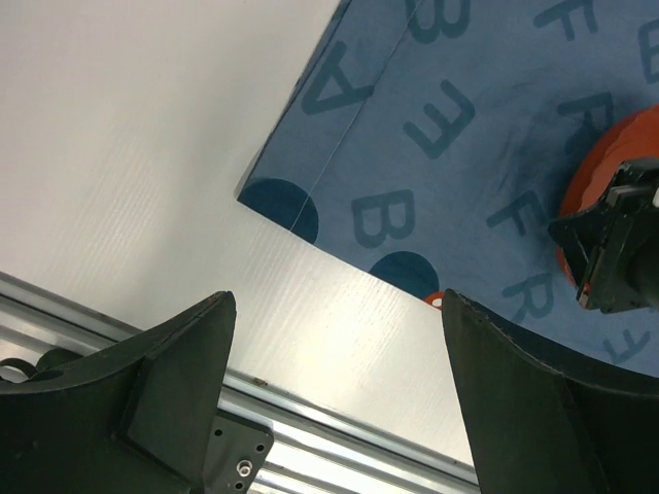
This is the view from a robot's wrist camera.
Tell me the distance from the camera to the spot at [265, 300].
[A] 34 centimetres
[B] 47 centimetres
A

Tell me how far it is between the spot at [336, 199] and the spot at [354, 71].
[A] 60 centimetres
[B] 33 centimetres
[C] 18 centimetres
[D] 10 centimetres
D

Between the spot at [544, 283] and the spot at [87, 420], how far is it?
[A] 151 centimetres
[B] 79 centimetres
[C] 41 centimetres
C

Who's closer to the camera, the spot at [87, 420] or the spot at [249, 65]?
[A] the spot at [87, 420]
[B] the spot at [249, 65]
A

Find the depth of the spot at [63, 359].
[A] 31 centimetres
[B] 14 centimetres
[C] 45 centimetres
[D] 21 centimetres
A

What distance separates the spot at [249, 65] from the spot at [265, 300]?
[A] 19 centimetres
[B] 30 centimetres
A

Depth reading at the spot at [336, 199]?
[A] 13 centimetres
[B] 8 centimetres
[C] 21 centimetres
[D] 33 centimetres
D

